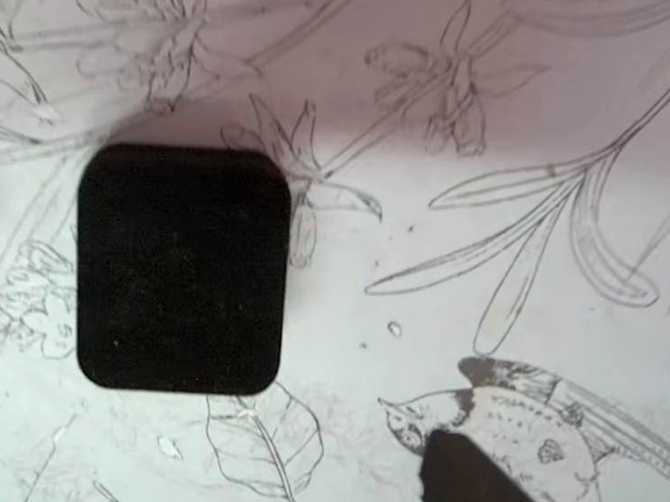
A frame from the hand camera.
Question: how far away is point (x=127, y=418) from the camera in this shot
In cm, please. Return JSON.
Answer: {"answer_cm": 19}

Question: Estimate depth: point (x=528, y=69). In cm, please. Return JSON.
Answer: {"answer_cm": 18}

Question: Estimate how far point (x=73, y=319) lies from point (x=127, y=418) in the physical scene. In cm, please. Return JSON.
Answer: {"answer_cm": 3}

